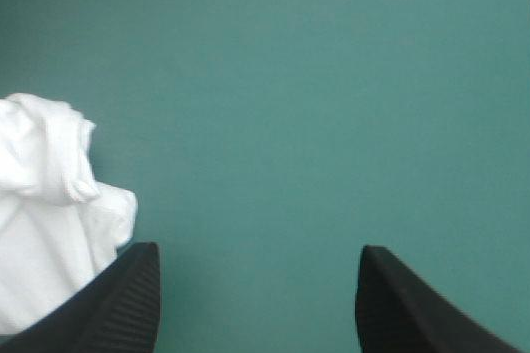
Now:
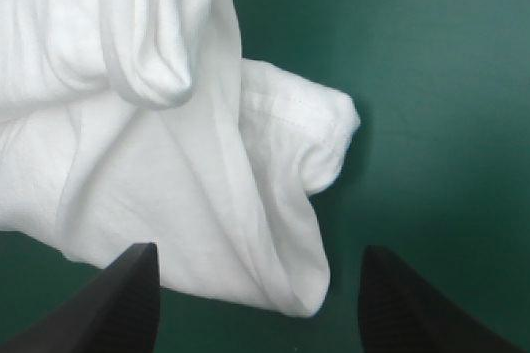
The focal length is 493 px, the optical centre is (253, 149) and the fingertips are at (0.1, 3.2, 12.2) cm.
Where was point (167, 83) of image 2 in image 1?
[90, 192]
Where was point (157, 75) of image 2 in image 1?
[84, 188]
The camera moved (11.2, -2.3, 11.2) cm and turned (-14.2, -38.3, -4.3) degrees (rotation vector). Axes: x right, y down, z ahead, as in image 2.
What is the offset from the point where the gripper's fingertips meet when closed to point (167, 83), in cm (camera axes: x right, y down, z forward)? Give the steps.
In image 1: (90, 192)
Lens distortion: small
Without the rotation = (90, 192) rotated by (14.2, 38.3, 4.3) degrees = (436, 64)
Parallax in x = 436 - 167 = 269 px
Pixels from centre = 436 - 253 = 183 px
Depth = (focal length * move right - pixels from centre * move ahead) / parallax = (493 * 11.2 - 183 * 11.2) / 269 = (5521.6 - 2049.6) / 269 = 3472 / 269 = 12.9 cm
Right of the camera = (x - centre x) * depth / focal length = (167 - 253) * 12.9 / 493 = -2.3 cm
Down from the camera = (y - centre y) * depth / focal length = (83 - 149) * 12.9 / 493 = -1.7 cm
Offset = (right, down, depth) - fingertips = (-2.3, -1.7, 12.9) - (0.1, 3.2, 12.2) = (-2.4, -4.9, 0.7) cm
Between the fingers? no
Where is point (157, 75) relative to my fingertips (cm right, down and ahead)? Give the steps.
In image 1: (84, 188)
Lens distortion: small
Without the rotation = (84, 188) rotated by (14.2, 38.3, 4.3) degrees = (430, 60)
Parallax in x = 430 - 157 = 273 px
Pixels from centre = 430 - 253 = 177 px
Depth = (focal length * move right - pixels from centre * move ahead) / parallax = (493 * 11.2 - 177 * 11.2) / 273 = (5521.6 - 1982.4) / 273 = 3539.2 / 273 = 13.0 cm
Right of the camera = (x - centre x) * depth / focal length = (157 - 253) * 13.0 / 493 = -2.5 cm
Down from the camera = (y - centre y) * depth / focal length = (75 - 149) * 13.0 / 493 = -2.0 cm
Offset = (right, down, depth) - fingertips = (-2.5, -2.0, 13.0) - (0.1, 3.2, 12.2) = (-2.6, -5.2, 0.8) cm
Between the fingers? no
